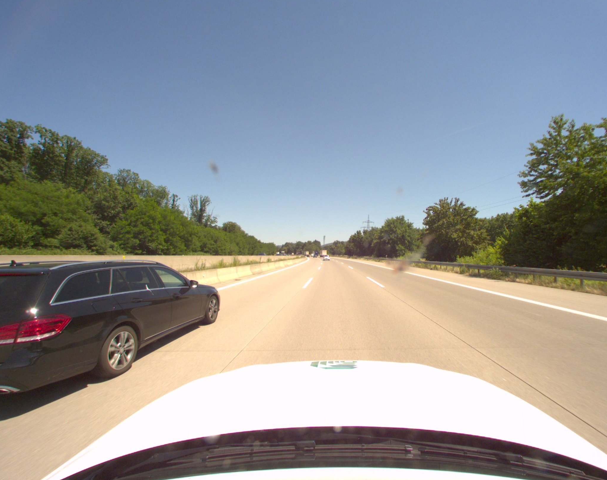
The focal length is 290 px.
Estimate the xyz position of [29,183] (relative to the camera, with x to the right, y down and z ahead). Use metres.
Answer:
(-37.47, -7.48, 43.83)

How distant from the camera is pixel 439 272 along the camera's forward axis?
21.3 meters

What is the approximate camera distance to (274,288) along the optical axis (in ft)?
44.2

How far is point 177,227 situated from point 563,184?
55.1 meters

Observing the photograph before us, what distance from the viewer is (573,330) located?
496cm

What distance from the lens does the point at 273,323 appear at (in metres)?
6.38

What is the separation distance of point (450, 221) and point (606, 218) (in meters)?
22.1

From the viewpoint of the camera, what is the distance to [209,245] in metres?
80.7

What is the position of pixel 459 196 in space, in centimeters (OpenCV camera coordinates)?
(1841, -507, 3229)

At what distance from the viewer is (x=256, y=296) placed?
36.1 ft

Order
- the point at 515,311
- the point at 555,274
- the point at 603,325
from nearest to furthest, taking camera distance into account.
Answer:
the point at 603,325, the point at 515,311, the point at 555,274

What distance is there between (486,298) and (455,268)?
14.9 meters

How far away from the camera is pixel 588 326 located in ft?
16.9

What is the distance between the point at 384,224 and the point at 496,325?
212ft

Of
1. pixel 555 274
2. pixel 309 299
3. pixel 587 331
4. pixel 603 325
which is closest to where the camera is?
pixel 587 331

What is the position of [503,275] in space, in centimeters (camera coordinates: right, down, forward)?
(1127, 197, 1504)

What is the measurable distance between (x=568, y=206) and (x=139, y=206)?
5492 cm

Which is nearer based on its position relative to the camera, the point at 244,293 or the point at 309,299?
the point at 309,299

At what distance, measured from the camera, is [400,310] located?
24.3 ft

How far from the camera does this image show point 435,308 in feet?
24.8

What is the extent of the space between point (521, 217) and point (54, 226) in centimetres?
5709

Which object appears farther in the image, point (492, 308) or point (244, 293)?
point (244, 293)

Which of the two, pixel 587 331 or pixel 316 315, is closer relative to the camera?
pixel 587 331
